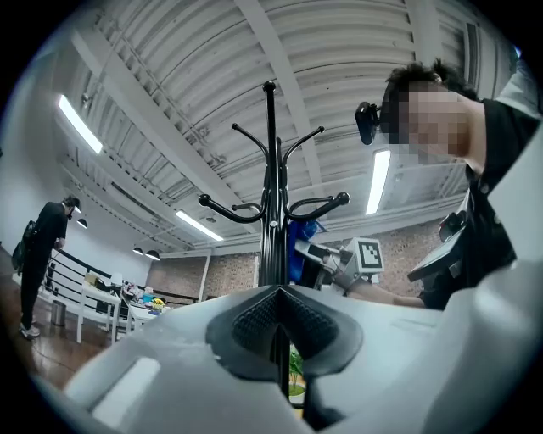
Between the spot at pixel <349, 213> and the spot at pixel <187, 277>, which is at greater depth?
A) the spot at pixel <187, 277>
B) the spot at pixel <349, 213>
A
What distance separates the spot at pixel <392, 193> from the camera?
A) 43 cm
B) 205 cm
C) 94 cm
B
If I'm looking through this camera, how far away is the spot at pixel <164, 214>?
A) 261 cm
B) 373 cm
A
Tell me how far into the scene the spot at pixel <164, 245> sits, measured from the camera.
A) 413 cm
B) 196 cm
A
Tell me the distance from the camera to the spot at pixel <354, 214>.
A) 276 cm
B) 135 cm
C) 66 cm
A
